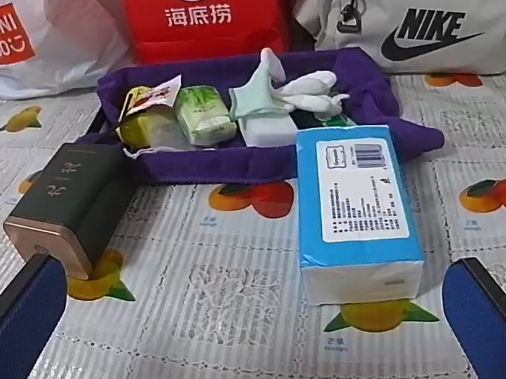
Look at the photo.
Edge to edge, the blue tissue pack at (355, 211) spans 8.9 cm.
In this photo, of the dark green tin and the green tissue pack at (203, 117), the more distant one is the green tissue pack.
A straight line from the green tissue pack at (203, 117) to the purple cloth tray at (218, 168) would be 7.8 cm long.
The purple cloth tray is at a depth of 44.2 cm.
